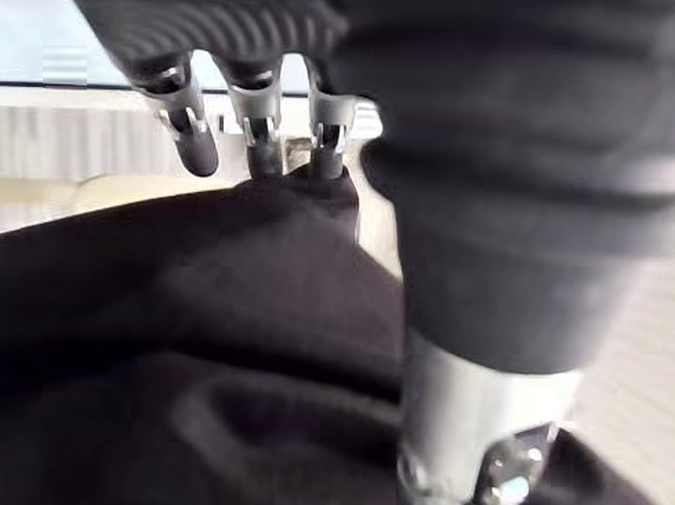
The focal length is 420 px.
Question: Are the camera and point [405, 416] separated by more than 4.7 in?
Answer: no

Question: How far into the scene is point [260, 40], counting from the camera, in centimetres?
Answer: approx. 6.8 cm

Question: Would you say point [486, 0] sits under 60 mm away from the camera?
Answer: yes

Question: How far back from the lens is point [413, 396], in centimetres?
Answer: approx. 7.8 cm

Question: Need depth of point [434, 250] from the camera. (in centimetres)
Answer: approx. 6.0 cm

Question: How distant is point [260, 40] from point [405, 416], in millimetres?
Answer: approx. 73 mm

